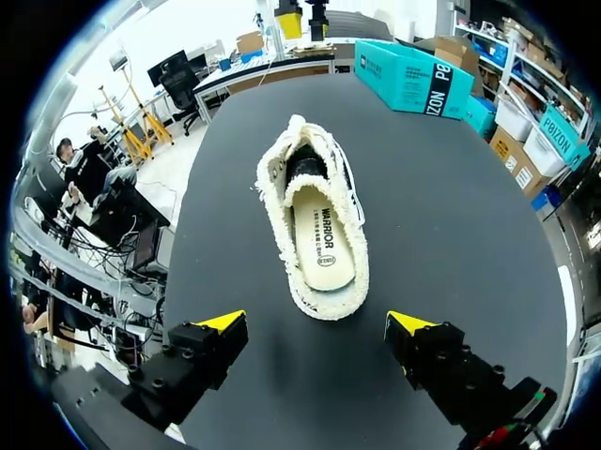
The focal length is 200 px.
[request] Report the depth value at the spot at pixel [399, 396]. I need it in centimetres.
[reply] ~13.7 centimetres
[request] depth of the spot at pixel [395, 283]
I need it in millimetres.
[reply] ~194 millimetres
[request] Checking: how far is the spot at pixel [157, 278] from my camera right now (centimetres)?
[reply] ~86.1 centimetres
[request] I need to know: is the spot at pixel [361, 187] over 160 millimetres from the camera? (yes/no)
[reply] yes
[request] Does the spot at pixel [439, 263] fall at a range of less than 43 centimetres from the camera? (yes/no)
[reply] yes
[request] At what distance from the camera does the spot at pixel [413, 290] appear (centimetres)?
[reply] ~18.9 centimetres
